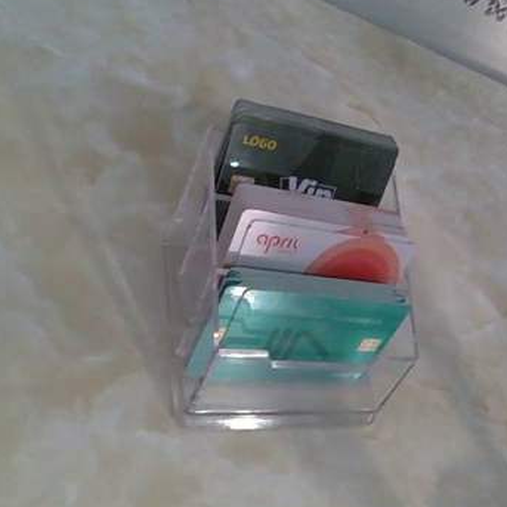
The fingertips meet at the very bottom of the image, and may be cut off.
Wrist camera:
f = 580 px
To line up with the credit cards @ (315,246), the gripper must shift right.
